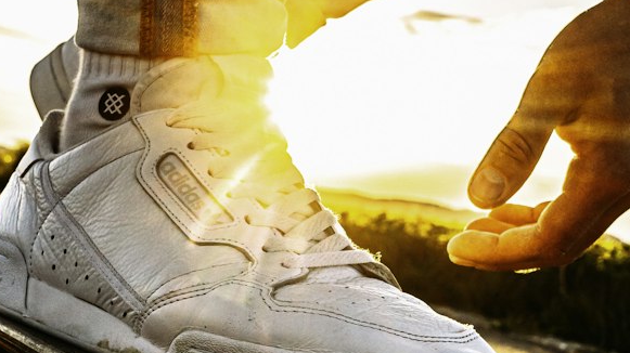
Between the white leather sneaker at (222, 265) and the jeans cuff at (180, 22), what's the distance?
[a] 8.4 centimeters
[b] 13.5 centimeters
[b] 13.5 centimeters
